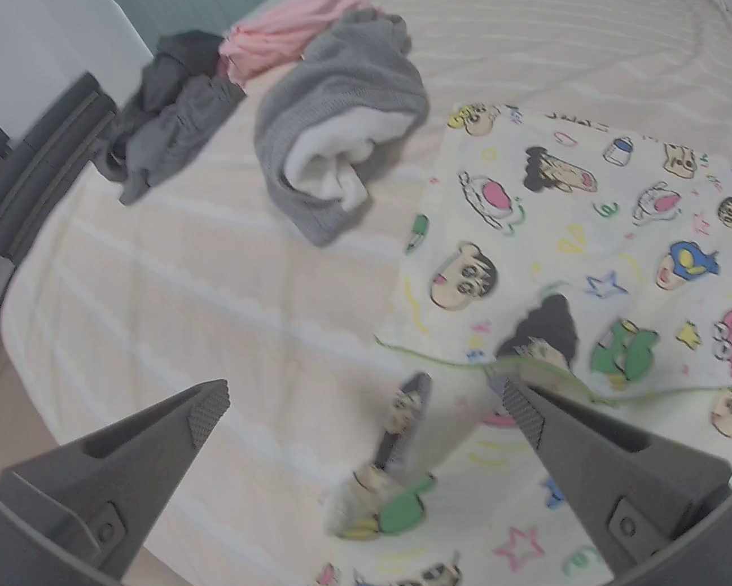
(1) From this vantage point, how far off is the spot at [533, 350], in inches?
Solution: 5.7 inches.
(2) Estimate the extra distance from the camera to the spot at [192, 284] compared with the spot at [537, 311]. Use inches.
Solution: 3.2 inches.
(3) Tell me the distance from the camera to the spot at [376, 329]. Use inches.
Solution: 7.6 inches.
(4) Which is farther out, the spot at [131, 170] or the spot at [365, 469]?
Solution: The spot at [131, 170].
(5) How far off is the spot at [570, 374] from whoever took this picture, in inches?
Solution: 5.4 inches.
(6) Measure how far the spot at [376, 329] and the spot at [131, 170] are from each other. Use inches.
Solution: 15.1 inches.
